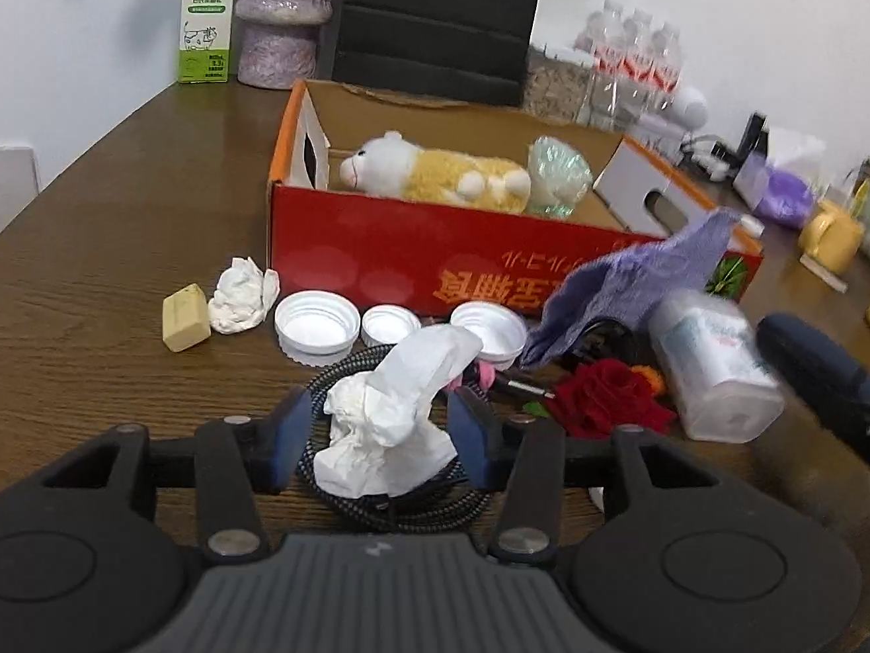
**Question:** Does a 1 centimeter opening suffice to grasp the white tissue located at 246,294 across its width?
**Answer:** no

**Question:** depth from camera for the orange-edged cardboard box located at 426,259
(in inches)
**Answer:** 10

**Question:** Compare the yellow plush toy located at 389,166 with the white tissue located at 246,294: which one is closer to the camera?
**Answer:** white tissue

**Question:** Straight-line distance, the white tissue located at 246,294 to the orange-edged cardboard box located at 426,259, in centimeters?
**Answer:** 9

